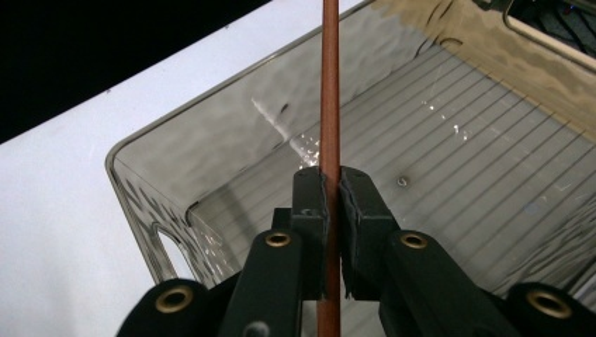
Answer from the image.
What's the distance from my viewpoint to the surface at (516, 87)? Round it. 22 cm.
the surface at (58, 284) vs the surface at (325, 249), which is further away The surface at (58, 284).
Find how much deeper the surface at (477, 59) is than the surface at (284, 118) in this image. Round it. 3 cm.
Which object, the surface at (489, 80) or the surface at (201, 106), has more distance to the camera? The surface at (489, 80).
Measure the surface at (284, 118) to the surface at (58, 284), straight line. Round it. 18 cm.
